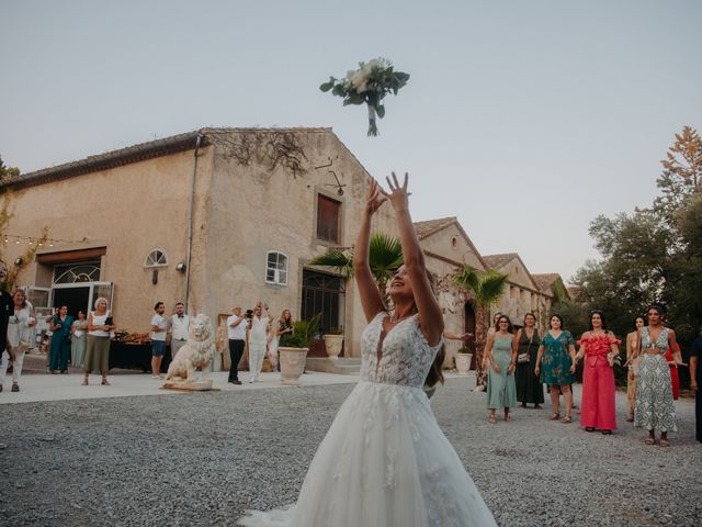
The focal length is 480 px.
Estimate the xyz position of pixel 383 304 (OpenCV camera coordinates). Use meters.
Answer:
(0.17, 0.22, 2.62)

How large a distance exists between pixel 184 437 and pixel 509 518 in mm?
3836

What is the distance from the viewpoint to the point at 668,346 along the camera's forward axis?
7.06 meters

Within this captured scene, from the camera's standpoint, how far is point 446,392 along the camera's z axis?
12594 mm

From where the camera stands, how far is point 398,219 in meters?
2.19

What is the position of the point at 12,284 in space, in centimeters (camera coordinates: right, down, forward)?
(-1332, 84, 1906)

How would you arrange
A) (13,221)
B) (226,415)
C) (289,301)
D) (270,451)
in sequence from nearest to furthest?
(270,451), (226,415), (289,301), (13,221)

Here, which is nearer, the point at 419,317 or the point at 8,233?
the point at 419,317

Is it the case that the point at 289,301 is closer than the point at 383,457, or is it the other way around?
the point at 383,457

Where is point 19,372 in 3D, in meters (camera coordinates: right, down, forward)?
(-5.96, 1.96, 8.70)

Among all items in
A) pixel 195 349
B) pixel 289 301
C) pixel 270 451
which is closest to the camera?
pixel 270 451

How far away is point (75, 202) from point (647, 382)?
18.4 metres

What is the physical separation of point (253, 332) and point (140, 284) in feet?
17.4

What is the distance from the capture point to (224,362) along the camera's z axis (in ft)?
49.3

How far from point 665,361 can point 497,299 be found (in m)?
6.40

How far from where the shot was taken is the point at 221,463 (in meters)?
4.61

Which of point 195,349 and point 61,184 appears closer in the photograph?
point 195,349

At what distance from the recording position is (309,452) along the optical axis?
17.2 ft

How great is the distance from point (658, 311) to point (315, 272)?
41.3ft

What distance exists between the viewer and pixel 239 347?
460 inches

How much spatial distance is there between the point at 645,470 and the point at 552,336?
3920mm

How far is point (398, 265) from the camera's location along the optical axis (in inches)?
353

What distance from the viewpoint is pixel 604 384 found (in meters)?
7.63
